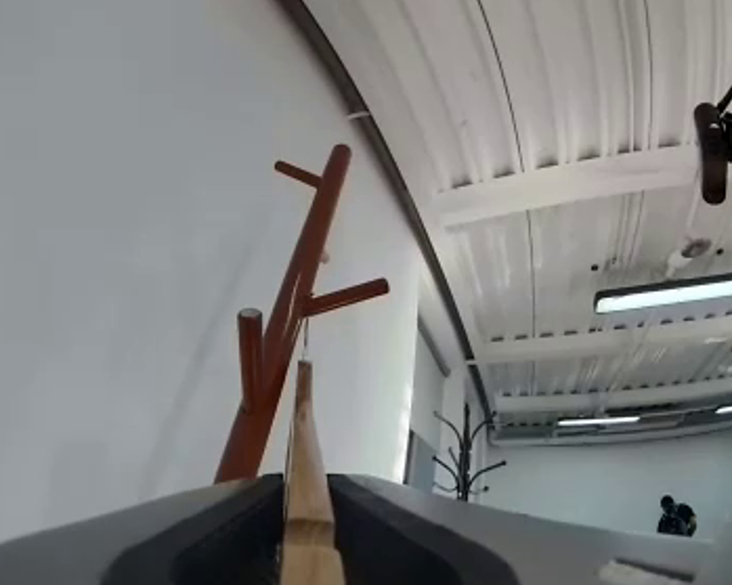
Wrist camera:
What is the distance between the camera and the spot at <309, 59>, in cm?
114.2 cm
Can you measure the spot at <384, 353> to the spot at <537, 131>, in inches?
52.6 in
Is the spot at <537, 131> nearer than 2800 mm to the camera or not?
yep
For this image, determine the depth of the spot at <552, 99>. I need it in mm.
1336 mm
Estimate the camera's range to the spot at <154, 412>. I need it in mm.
395 mm
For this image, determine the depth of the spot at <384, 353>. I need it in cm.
128.9 cm
